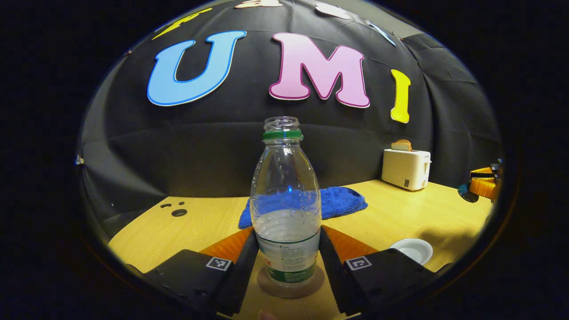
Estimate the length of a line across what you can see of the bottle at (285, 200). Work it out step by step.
Actual span ≈ 5.0 cm
Edges: (249, 203), (320, 199)
Apparent span = √((320 - 249)² + (203 - 199)²) = 71 px
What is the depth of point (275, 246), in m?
0.085
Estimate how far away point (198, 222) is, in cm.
27.4
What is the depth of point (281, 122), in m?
0.092
